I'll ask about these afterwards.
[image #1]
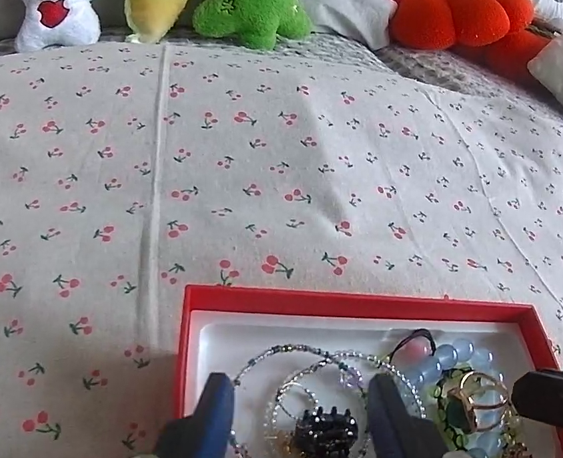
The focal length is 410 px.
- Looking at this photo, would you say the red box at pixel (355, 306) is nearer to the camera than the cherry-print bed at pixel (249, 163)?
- Yes.
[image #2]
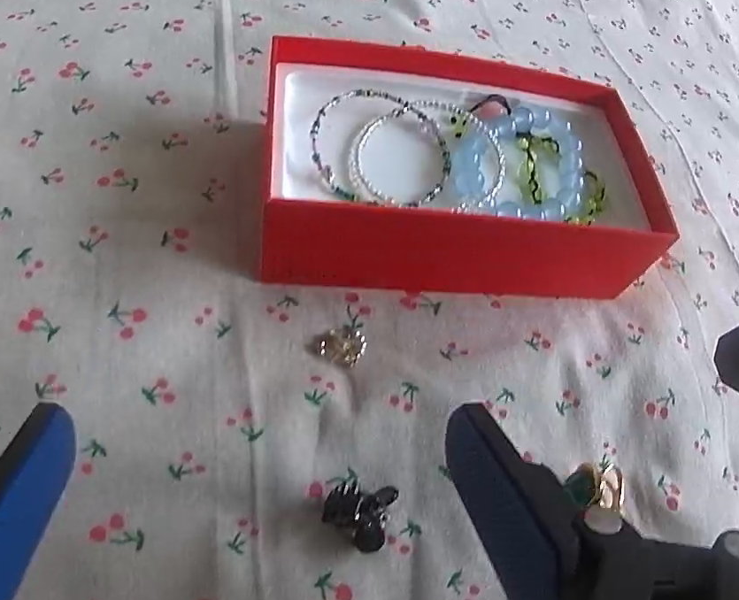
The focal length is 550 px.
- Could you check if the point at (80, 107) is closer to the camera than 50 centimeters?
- Yes.
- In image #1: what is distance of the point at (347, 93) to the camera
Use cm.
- That's 37.8 centimeters.
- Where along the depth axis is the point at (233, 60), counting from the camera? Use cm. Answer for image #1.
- Roughly 37.4 centimeters from the viewpoint.
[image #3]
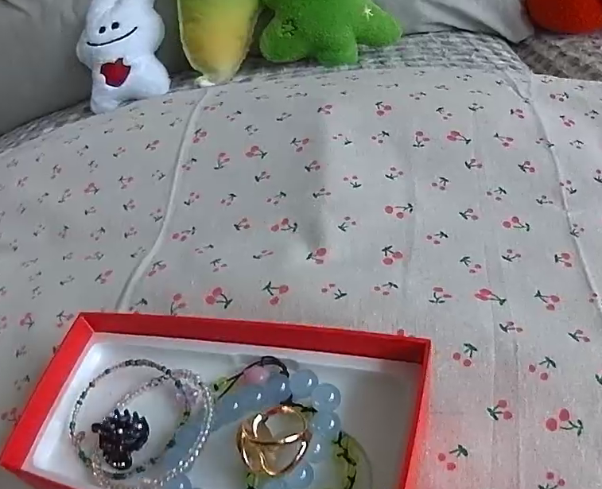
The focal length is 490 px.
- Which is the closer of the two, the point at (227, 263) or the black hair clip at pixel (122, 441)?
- The black hair clip at pixel (122, 441), it seems.
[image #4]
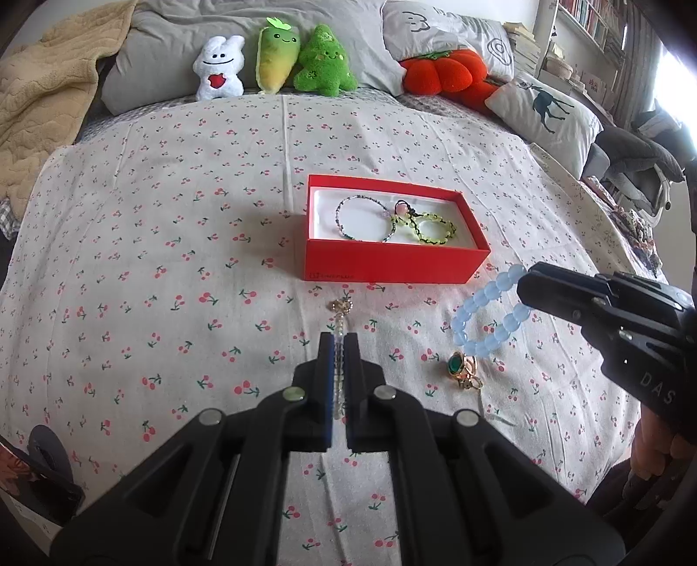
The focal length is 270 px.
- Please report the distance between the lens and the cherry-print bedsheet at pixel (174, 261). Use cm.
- Roughly 23.2 centimeters.
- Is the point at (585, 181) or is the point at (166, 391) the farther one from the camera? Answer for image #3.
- The point at (585, 181) is further away.
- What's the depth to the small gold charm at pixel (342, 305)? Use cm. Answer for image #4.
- Estimated at 23.7 centimeters.
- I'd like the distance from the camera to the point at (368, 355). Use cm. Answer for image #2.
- Maybe 21.4 centimeters.
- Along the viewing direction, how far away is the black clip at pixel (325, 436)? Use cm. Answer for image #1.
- It's roughly 13.1 centimeters from the lens.
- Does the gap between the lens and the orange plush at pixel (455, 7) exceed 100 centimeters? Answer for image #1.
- No.
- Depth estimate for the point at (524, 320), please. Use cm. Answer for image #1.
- Depth: 18.9 centimeters.
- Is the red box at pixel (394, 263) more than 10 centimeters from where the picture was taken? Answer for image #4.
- Yes.
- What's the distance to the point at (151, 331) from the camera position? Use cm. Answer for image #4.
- Depth: 18.6 centimeters.
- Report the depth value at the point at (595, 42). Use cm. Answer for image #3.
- 55.5 centimeters, roughly.
